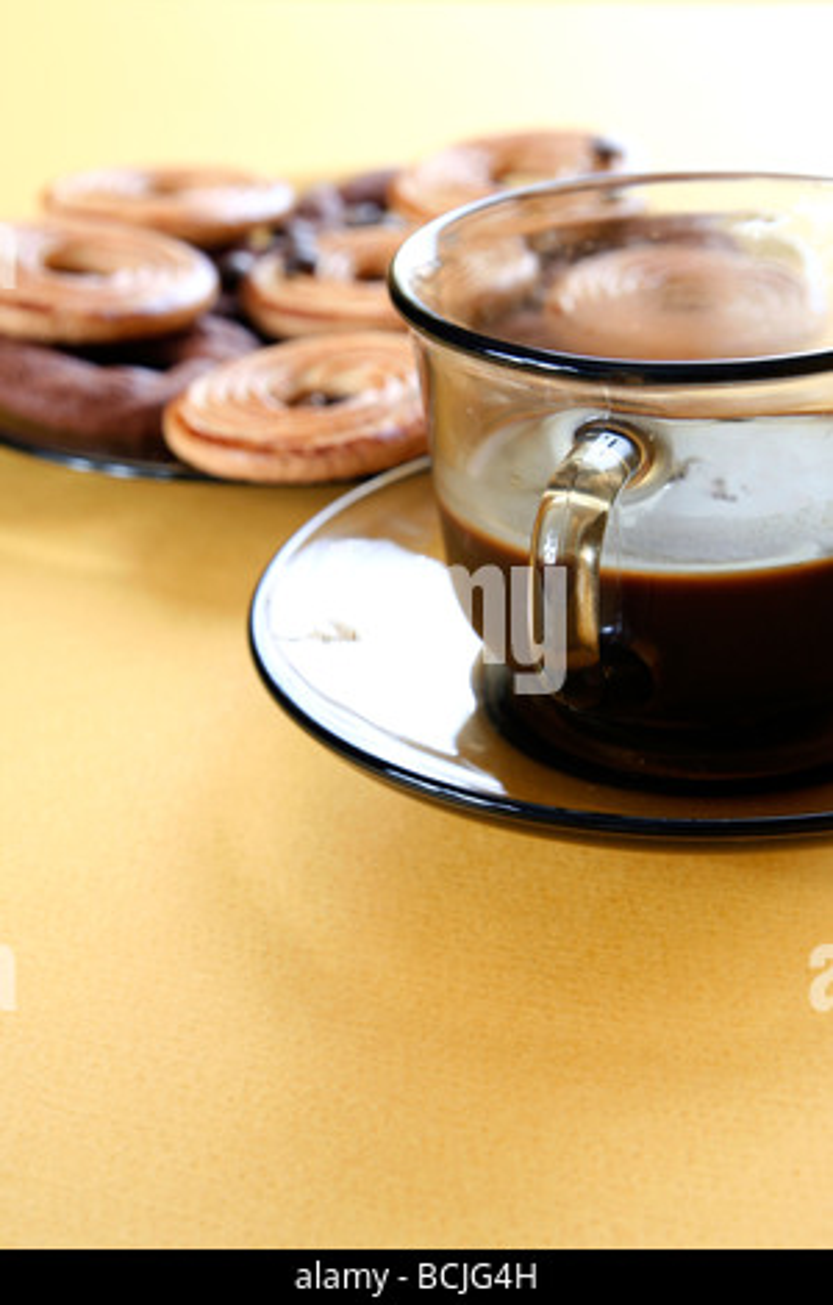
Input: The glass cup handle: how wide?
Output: 1.1 centimeters
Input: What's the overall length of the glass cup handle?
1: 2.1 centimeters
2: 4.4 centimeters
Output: 2
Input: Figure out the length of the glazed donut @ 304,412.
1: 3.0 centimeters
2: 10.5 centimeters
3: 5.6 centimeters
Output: 3
